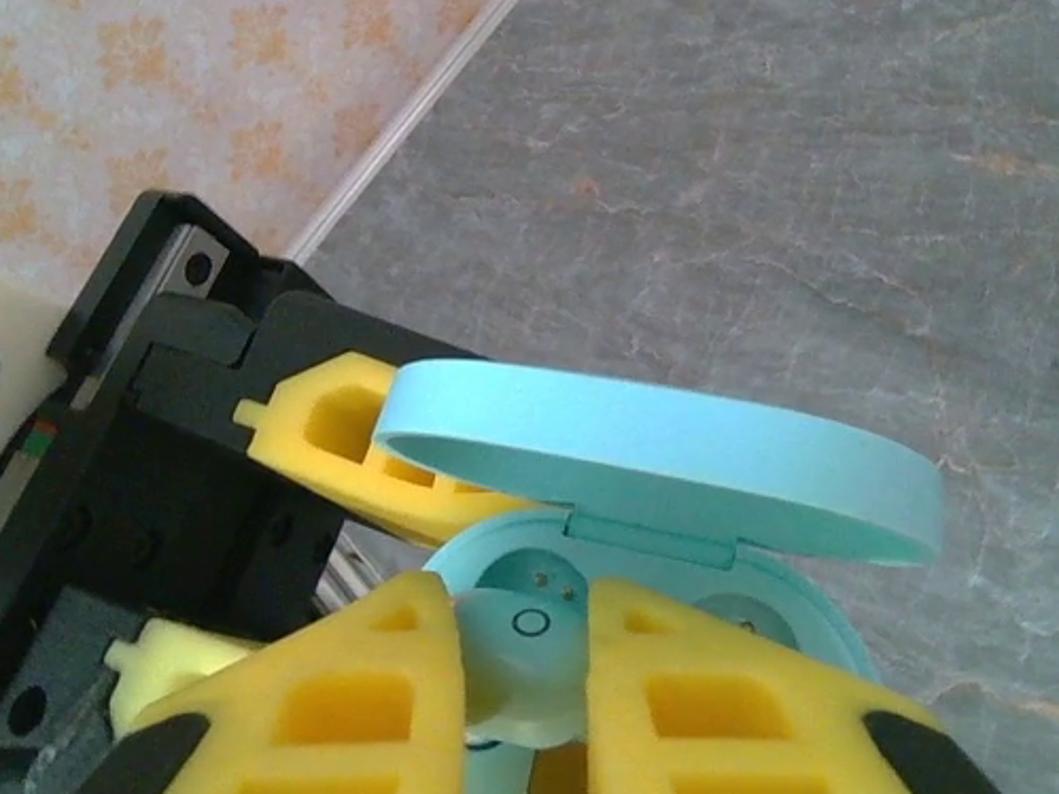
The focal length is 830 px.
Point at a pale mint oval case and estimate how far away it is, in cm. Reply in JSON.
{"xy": [703, 508], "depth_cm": 8.9}
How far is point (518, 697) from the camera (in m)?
0.084
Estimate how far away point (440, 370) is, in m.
0.085
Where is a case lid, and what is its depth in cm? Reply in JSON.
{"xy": [675, 463], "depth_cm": 7.2}
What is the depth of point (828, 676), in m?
0.069
